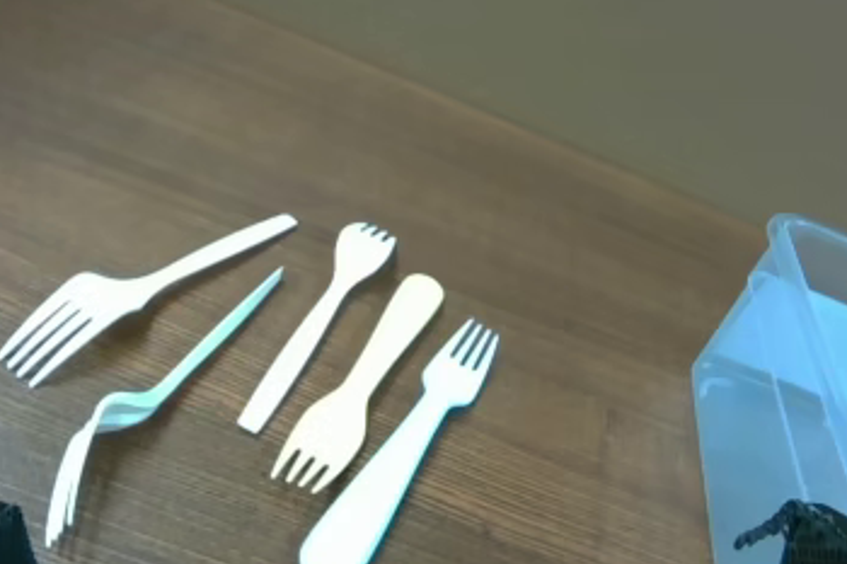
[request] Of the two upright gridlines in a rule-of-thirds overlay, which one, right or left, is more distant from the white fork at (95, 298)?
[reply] right
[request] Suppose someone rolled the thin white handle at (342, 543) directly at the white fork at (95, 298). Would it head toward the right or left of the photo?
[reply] left
